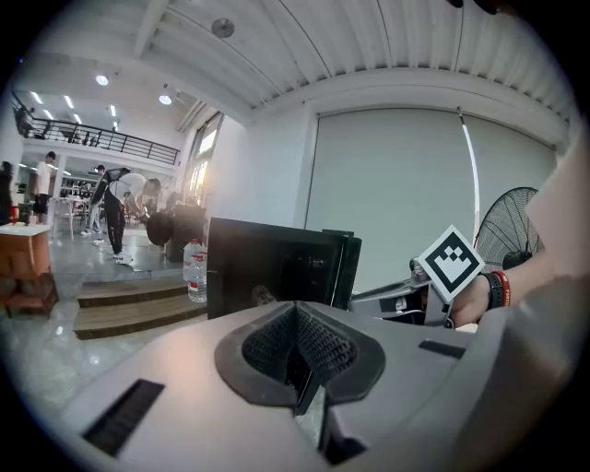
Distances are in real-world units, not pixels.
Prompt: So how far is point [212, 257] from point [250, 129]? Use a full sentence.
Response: The direct distance between point [212, 257] and point [250, 129] works out to 2.80 m.

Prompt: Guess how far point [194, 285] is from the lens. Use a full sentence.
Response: From the lens, point [194, 285] is about 1.32 m away.

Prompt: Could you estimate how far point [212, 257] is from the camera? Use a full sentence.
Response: The distance from the camera to point [212, 257] is 0.29 m.

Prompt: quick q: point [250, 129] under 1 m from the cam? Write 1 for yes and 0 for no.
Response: 0

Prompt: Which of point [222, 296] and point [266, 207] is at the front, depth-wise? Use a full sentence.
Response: In this photo, of point [222, 296] and point [266, 207], the one closer to the camera is point [222, 296].

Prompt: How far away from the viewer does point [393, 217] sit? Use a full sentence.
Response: From where the picture was taken, point [393, 217] is about 1.27 m away.

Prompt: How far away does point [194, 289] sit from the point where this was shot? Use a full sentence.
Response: The distance from the camera to point [194, 289] is 1.32 m.

